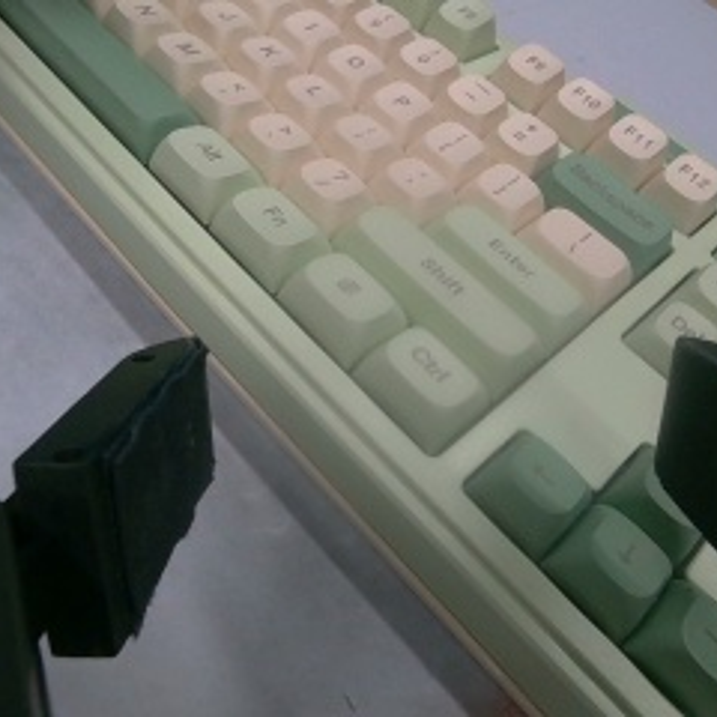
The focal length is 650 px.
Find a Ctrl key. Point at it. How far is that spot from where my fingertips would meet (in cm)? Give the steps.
Where the fingertips would meet: pixel (435, 396), depth: about 11.2 cm
Ctrl key: pixel (413, 377), depth: about 12.3 cm
Ahead = object depth - fingertip depth = 12.3 - 11.2 = 1.1 cm
Right of the fingertips: about -0.3 cm
Down from the fingertips: about -0.3 cm
Total distance = sqrt(ahead^2 + right^2 + down^2) = sqrt(1.1^2 + (-0.3)^2 + (-0.3)^2) = 1.2 cm
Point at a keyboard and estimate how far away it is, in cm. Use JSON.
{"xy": [434, 240], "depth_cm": 15.0}
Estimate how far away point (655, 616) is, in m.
0.110
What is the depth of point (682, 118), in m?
0.281
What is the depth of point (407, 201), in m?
0.152
